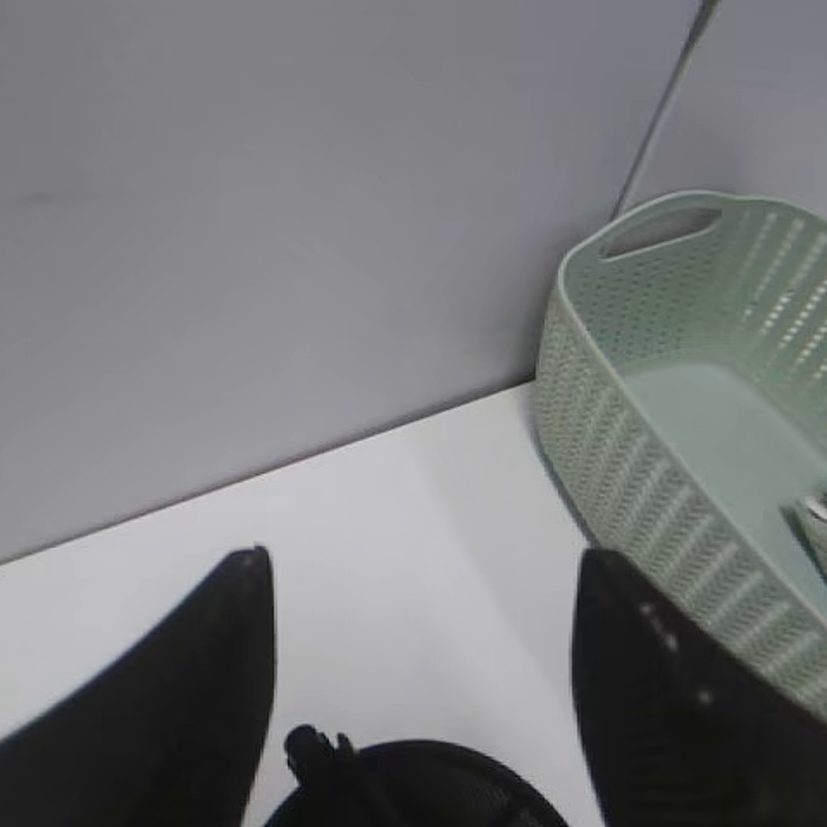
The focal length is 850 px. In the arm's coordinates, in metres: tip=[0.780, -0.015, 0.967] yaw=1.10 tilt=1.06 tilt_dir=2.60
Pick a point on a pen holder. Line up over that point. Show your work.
Pen holder: pixel (422, 795)
Going straight down, the gripper lands at: (357, 789)
Error right in the picture ≈ 0.017 m
Error up in the picture ≈ 0.002 m
Picture right, in the arm's axes = (cos(yaw), sin(yaw)) = (cos(1.10), sin(1.10)) = (0.454, 0.891)
Picture up, in the arm's axes = (-sin(yaw), cos(yaw)) = (-0.891, 0.454)
Move = error right × picture right + error up × picture up = 0.017 × (0.454, 0.891) + 0.002 × (-0.891, 0.454) = (0.006, 0.016) m
Goal = tip + move = (0.780, -0.015) + (0.006, 0.016) = (0.786, 0.001) m
Distance to move = √(0.006² + 0.016²) = 0.017 m
Already lined up (within 0.02 m)? 0.017 < 0.02, so yes
